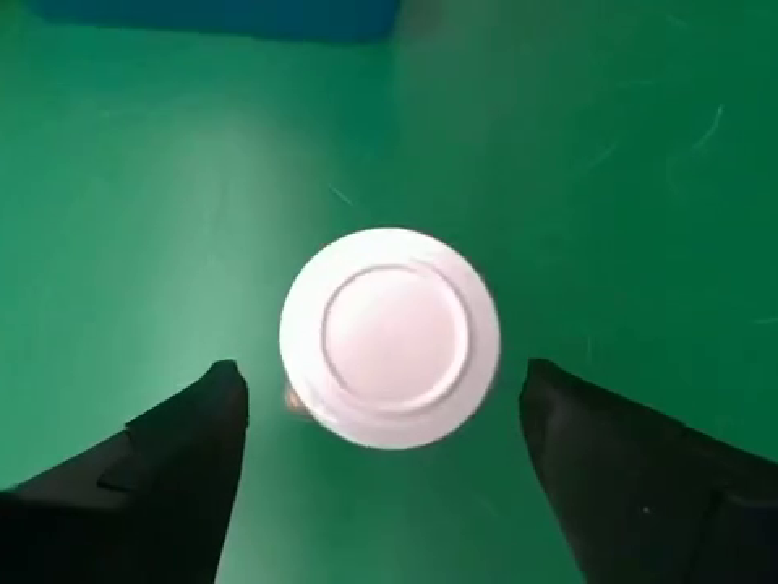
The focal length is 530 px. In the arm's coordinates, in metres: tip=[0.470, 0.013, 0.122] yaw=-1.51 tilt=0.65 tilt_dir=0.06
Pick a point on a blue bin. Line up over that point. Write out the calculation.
Blue bin: at (363, 30)
Going straight down, the gripper lands at: (382, 388)
Error right in the picture ~ 0.004 m
Error up in the picture ~ 0.173 m
Picture right, in the arm's axes = (cos(yaw), sin(yaw)) = (cos(-1.51), sin(-1.51)) = (0.061, -0.998)
Picture up, in the arm's axes = (-sin(yaw), cos(yaw)) = (0.998, 0.061)
Move = error right * picture right + error up * picture up = 0.004 * (0.061, -0.998) + 0.173 * (0.998, 0.061) = (0.173, 0.007) m
Goal = tip + move = (0.470, 0.013) + (0.173, 0.007) = (0.643, 0.020) m
Length of the move = sqrt(0.173**2 + 0.007**2) = 0.173 m
Lined up before the move (within 0.02 m)? 0.173 >= 0.02, so no
